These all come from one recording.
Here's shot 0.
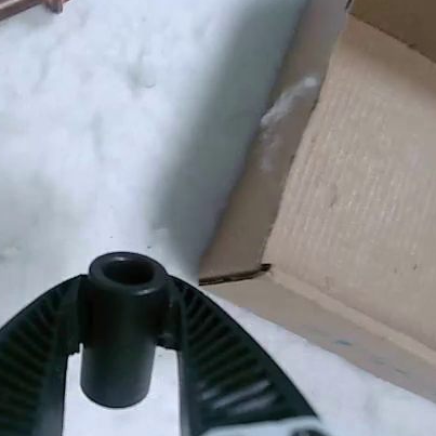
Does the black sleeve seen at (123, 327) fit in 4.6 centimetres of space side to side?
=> Yes.
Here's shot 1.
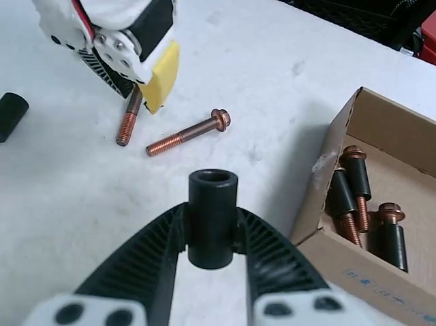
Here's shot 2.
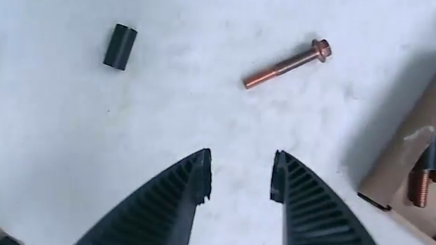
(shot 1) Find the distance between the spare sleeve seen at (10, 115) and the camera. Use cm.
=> 21.8
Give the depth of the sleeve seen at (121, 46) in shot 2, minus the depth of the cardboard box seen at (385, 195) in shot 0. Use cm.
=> 6.4
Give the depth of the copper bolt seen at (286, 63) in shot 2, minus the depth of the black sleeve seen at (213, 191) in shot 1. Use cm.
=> 14.5
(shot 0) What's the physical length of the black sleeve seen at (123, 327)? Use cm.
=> 4.1
